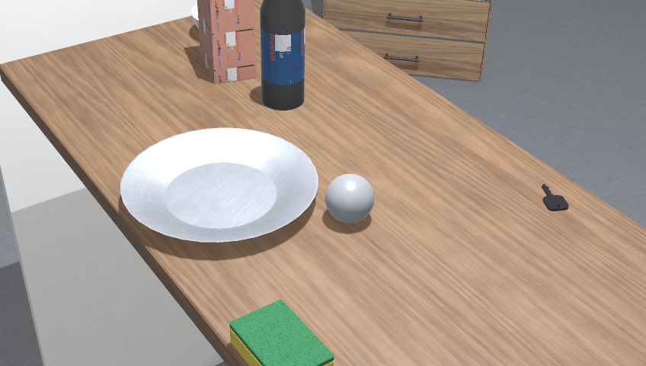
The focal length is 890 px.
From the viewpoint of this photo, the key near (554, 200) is 1073 millimetres away.
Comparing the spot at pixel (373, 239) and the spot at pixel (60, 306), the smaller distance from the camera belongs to the spot at pixel (373, 239).
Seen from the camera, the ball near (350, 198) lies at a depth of 996 millimetres.
